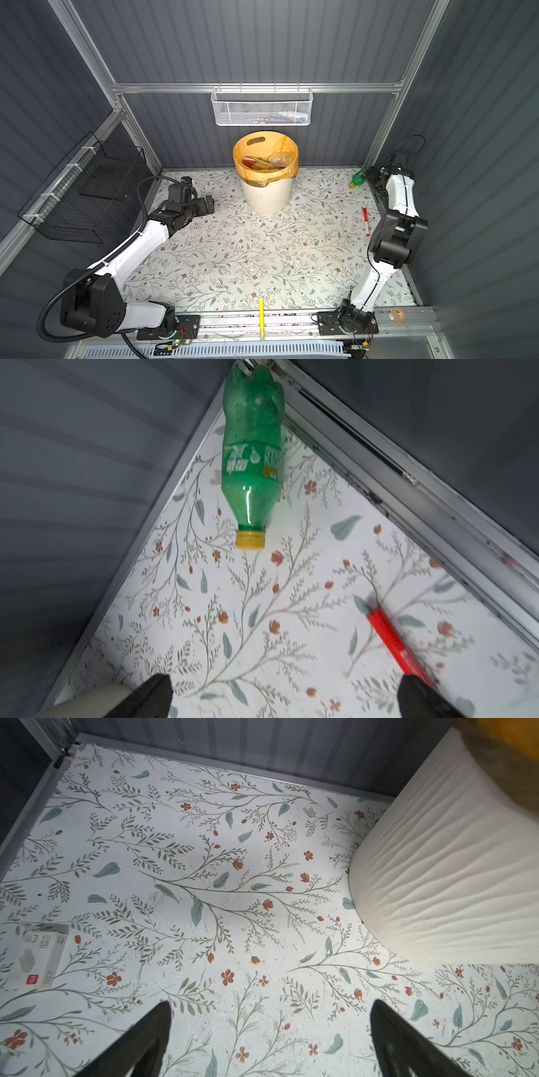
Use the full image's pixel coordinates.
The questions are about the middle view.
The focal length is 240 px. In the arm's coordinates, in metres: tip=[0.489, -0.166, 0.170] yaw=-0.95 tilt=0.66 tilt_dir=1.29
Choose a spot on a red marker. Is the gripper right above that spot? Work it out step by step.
Red marker: at (394, 642)
Where the gripper would land: (350, 612)
Offset right in the image ≈ 0.039 m
Offset up in the image ≈ -0.019 m
Image right, in the arm's axes = (cos(yaw), sin(yaw)) = (cos(-0.95), sin(-0.95)) = (0.582, -0.813)
Image up, in the arm's axes = (-sin(yaw), cos(yaw)) = (0.813, 0.582)
Move = offset right · image right + offset up · image up = 0.039 · (0.582, -0.813) + (-0.019) · (0.813, 0.582) = (0.007, -0.043) m
New position = tip + move = (0.489, -0.166) + (0.007, -0.043) = (0.496, -0.209) m
Distance to move = √(0.007² + (-0.043)²) = 0.044 m
Lined up (within 0.02 m)? 0.044 ≥ 0.02, so no
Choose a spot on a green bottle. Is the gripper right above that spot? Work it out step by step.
Green bottle: at (253, 457)
Where the gripper would land: (350, 612)
Offset right in the image ≈ -0.076 m
Offset up in the image ≈ 0.137 m
Image right, in the arm's axes = (cos(yaw), sin(yaw)) = (cos(-0.95), sin(-0.95)) = (0.582, -0.813)
Image up, in the arm's axes = (-sin(yaw), cos(yaw)) = (0.813, 0.582)
Move = offset right · image right + offset up · image up = -0.076 · (0.582, -0.813) + 0.137 · (0.813, 0.582) = (0.067, 0.142) m
New position = tip + move = (0.489, -0.166) + (0.067, 0.142) = (0.556, -0.024) m
Distance to move = √(0.067² + 0.142²) = 0.157 m
Lined up (within 0.02 m)? 0.157 ≥ 0.02, so no
